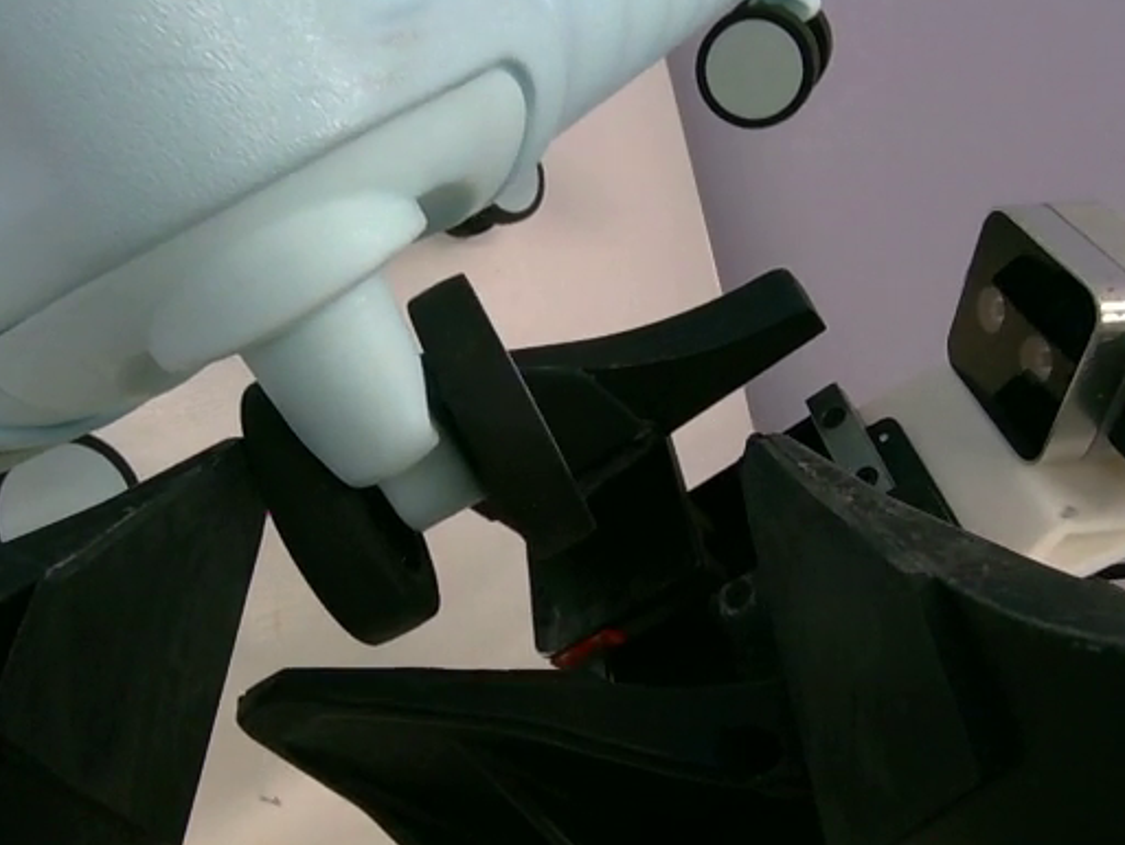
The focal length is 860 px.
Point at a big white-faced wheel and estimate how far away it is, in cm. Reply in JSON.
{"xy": [762, 62], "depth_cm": 38.8}
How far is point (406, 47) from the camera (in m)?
0.124
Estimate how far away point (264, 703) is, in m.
0.137
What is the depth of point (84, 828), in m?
0.091
